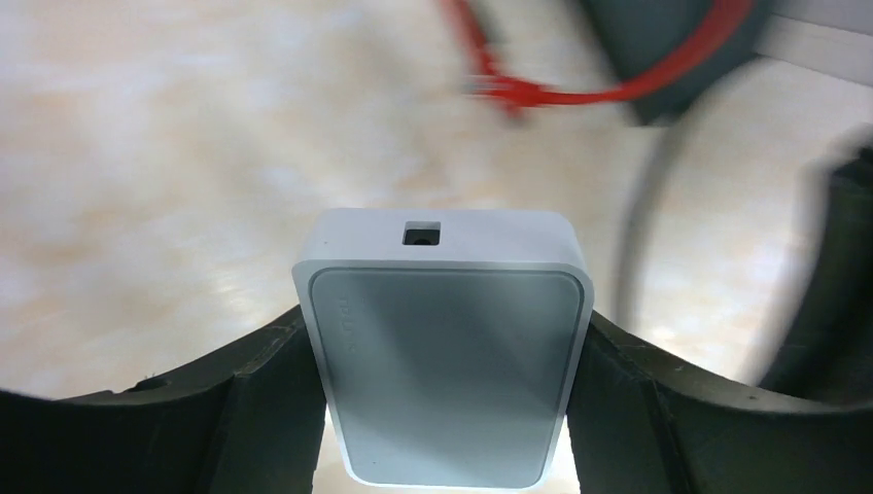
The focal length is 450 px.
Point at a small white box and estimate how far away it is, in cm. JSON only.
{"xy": [447, 293], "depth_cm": 10.2}
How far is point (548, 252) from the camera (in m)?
0.099
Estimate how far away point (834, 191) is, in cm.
14.0
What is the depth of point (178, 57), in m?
0.215
